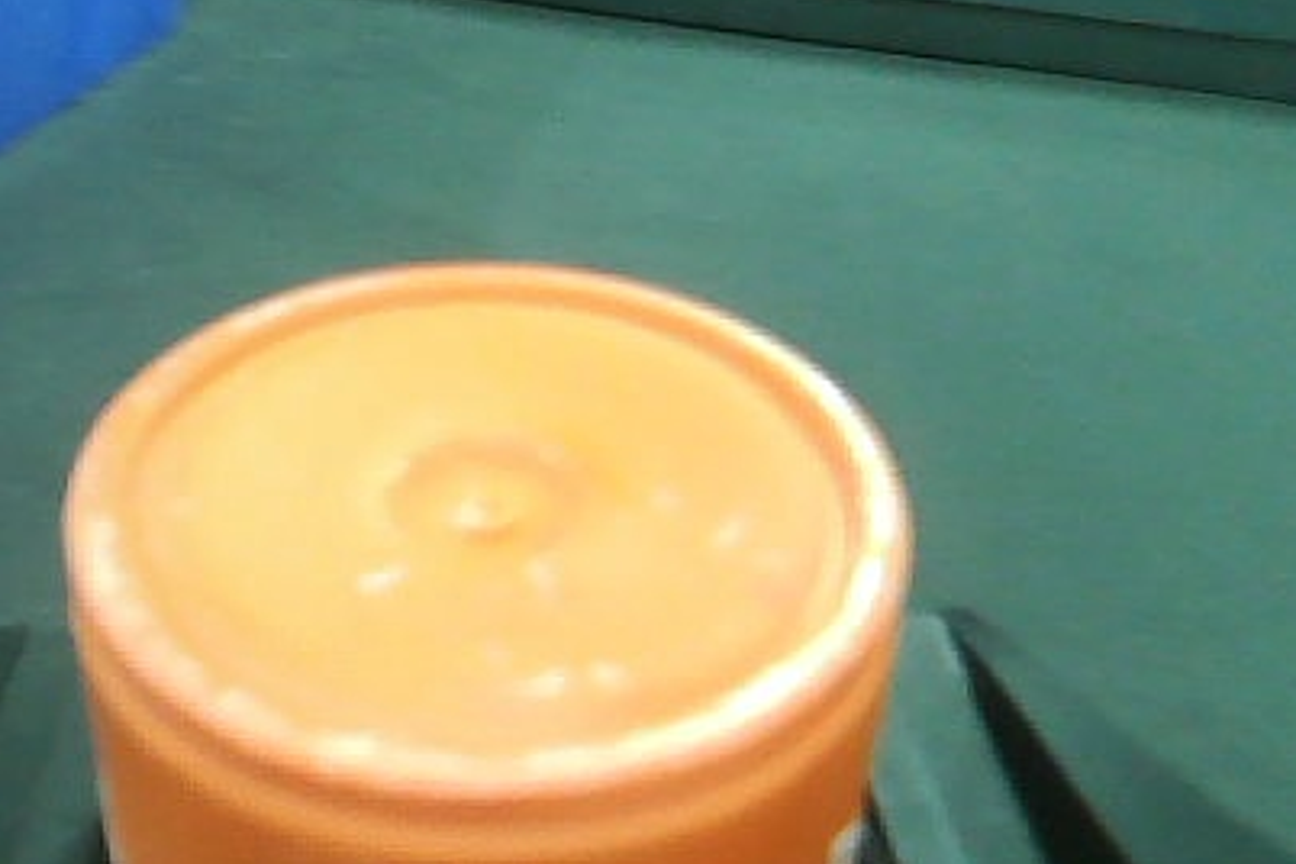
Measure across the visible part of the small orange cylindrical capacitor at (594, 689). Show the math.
Real size ~ 4.2 cm
Opposite edges: (88, 689), (888, 689)
Size in the image = 888 - 88 = 800 px
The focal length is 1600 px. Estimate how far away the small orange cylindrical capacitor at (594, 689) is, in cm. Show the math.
Depth = focal length * real size / size in the image = 1600 * 4.2 / 800 = 8.4 cm
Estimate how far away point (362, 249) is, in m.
0.78
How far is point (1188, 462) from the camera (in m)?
0.66
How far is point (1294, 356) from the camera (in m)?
0.74
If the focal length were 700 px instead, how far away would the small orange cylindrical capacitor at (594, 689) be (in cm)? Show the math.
Depth = focal length * real size / size in the image = 700 * 4.2 / 800 = 3.7 cm
